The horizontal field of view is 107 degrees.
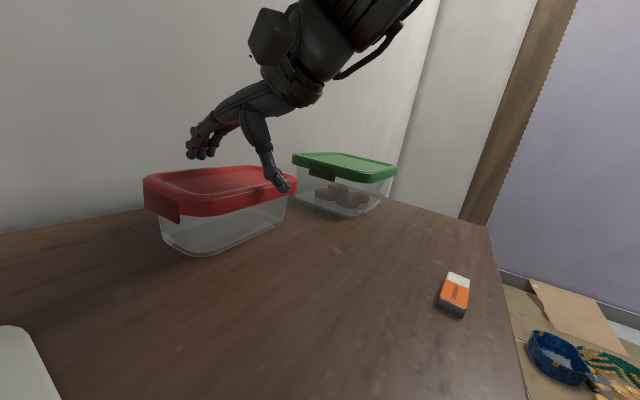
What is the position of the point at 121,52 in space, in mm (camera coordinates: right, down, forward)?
(-219, -162, 265)

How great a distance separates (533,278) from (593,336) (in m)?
0.431

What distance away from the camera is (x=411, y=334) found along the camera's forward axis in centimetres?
18.8

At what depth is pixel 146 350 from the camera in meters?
0.142

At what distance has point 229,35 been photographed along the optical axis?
0.361 meters

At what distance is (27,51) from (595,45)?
2.373m

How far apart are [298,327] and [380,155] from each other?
1064 mm

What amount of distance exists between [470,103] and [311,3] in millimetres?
1350

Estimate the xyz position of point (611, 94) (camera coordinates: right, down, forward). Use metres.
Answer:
(1.739, -0.629, 1.434)

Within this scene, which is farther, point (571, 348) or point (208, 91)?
point (571, 348)

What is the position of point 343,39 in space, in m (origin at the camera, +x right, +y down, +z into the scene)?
(0.019, -0.130, 0.194)

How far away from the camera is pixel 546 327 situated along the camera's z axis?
1.458 metres

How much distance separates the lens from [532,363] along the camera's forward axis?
3.878ft

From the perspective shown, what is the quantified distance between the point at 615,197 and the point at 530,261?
0.620 meters

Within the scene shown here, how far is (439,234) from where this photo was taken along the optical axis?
40.5 cm

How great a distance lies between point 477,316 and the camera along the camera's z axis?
0.725 feet

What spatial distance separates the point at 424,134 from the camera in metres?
1.367

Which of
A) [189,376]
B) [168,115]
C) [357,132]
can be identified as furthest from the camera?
[357,132]

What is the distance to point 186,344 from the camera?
15.0 cm

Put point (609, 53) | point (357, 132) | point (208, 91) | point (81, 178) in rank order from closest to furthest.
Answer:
point (81, 178) < point (208, 91) < point (357, 132) < point (609, 53)

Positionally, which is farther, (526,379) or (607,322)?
(607,322)

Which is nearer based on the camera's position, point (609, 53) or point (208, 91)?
point (208, 91)

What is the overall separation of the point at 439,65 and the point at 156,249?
151.0cm
